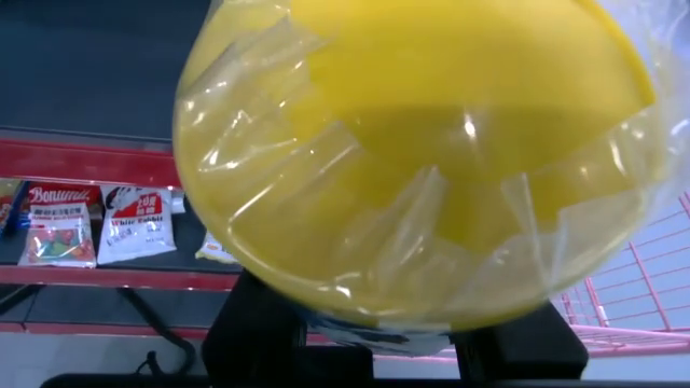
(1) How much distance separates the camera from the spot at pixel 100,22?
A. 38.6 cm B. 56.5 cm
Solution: A.
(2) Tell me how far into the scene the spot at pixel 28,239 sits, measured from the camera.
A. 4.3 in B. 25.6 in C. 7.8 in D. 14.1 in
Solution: B.
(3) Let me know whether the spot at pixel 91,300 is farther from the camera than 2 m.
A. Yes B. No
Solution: B.
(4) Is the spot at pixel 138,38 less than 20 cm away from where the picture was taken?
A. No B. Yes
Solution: A.
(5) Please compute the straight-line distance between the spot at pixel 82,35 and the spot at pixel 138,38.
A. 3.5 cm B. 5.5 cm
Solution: B.
